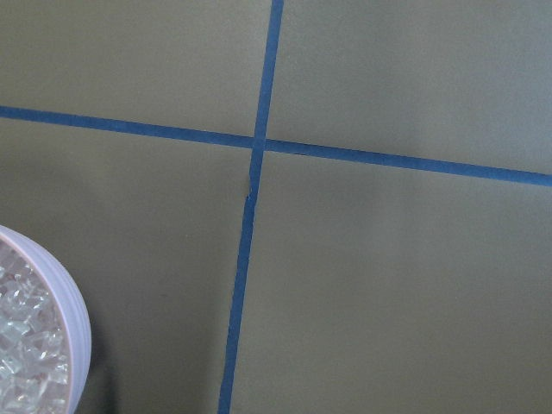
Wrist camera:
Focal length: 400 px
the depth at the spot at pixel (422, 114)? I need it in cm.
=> I'd say 34.6 cm.
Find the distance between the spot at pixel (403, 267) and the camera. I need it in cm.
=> I'd estimate 34.3 cm.
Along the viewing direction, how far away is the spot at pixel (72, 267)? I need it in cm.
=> It's roughly 34.2 cm from the lens.
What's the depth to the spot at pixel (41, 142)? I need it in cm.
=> Estimated at 34.5 cm.
